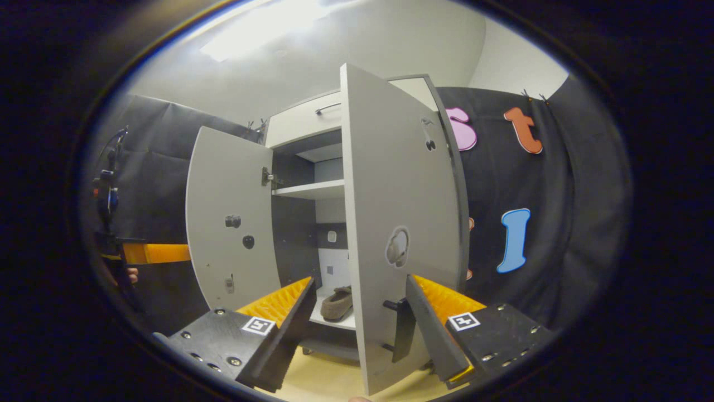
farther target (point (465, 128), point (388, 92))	Point (465, 128).
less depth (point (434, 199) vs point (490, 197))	Point (434, 199).
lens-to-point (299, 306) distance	10 centimeters.
